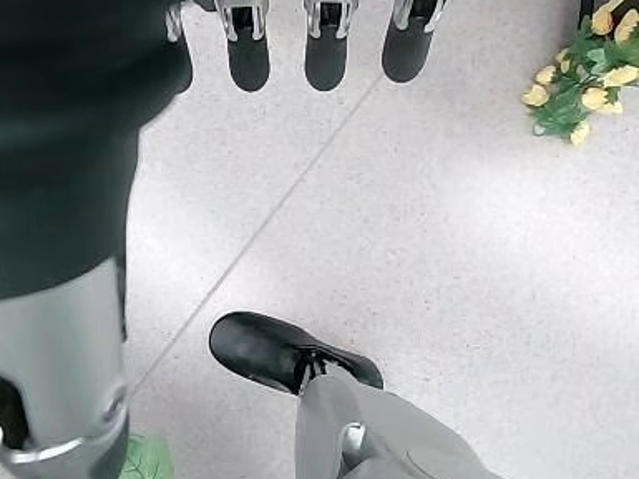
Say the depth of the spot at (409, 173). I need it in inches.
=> Roughly 24.2 inches from the viewpoint.
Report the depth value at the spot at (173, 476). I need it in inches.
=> It's roughly 22.2 inches from the lens.
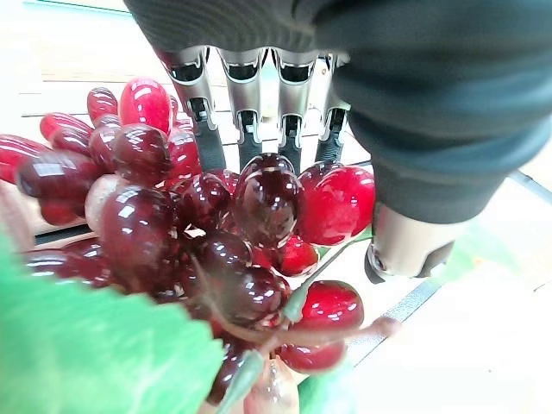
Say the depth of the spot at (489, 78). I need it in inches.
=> Roughly 1.6 inches from the viewpoint.
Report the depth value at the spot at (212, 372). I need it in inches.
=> It's roughly 3.7 inches from the lens.
